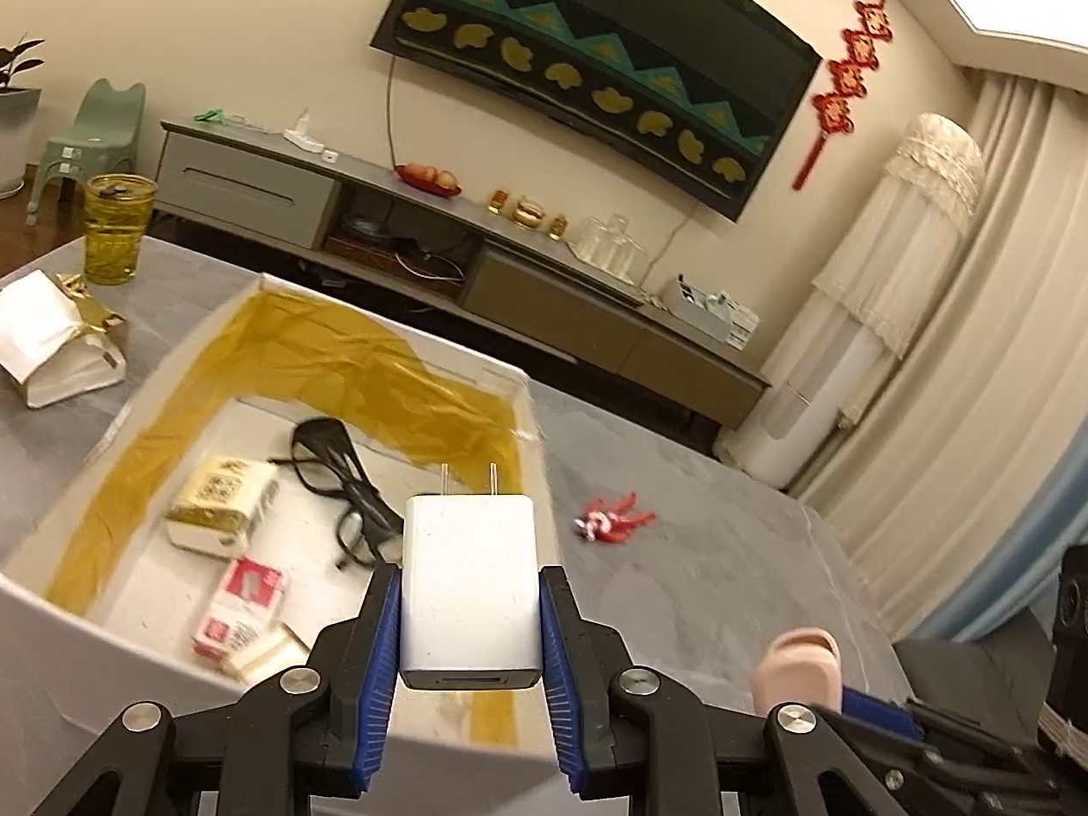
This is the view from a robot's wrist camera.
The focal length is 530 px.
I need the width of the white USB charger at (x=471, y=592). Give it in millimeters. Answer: 29 mm
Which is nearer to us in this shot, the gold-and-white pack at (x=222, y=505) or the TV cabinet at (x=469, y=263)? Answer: the gold-and-white pack
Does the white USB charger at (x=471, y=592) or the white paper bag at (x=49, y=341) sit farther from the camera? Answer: the white paper bag
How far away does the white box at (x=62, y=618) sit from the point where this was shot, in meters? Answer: 0.124 m
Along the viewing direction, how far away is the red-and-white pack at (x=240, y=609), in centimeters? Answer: 27.1 cm
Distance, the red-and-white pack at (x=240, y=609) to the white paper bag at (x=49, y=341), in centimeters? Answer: 25.5 cm
